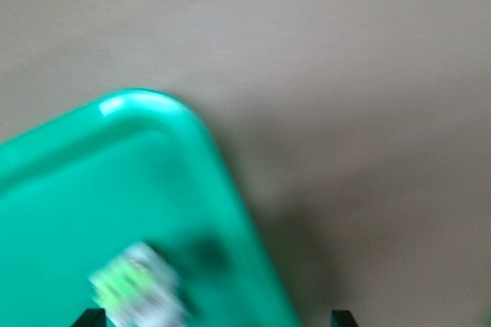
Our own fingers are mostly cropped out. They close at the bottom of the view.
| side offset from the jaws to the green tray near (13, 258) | 14.0 centimeters left. |
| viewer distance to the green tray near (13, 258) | 24.9 centimeters. |
